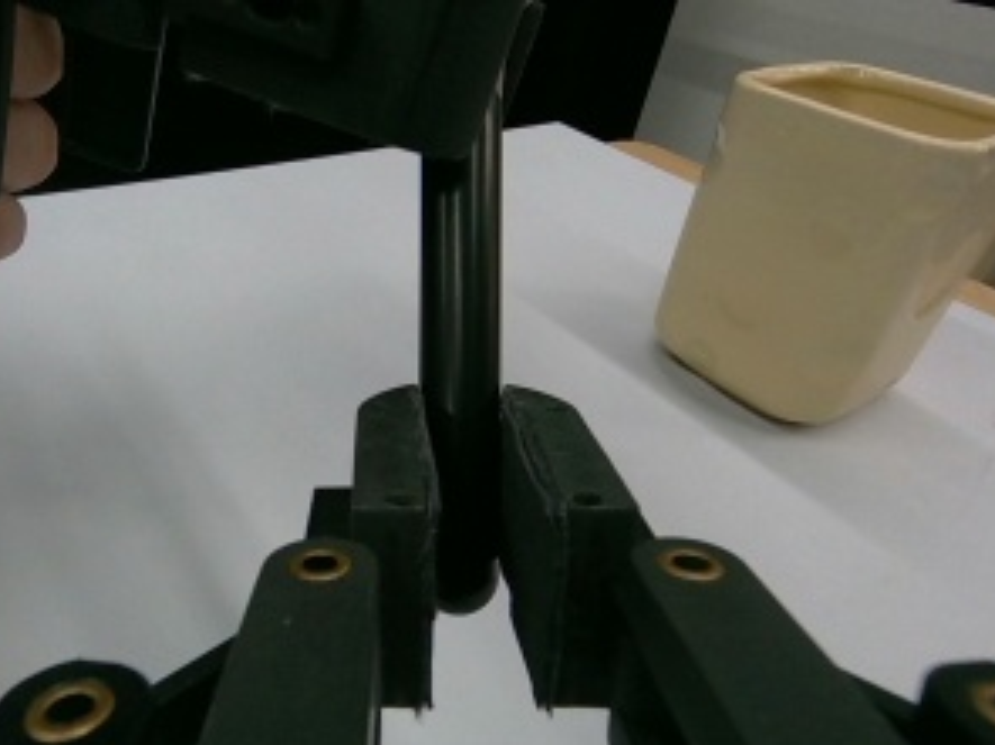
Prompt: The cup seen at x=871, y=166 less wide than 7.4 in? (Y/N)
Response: Y

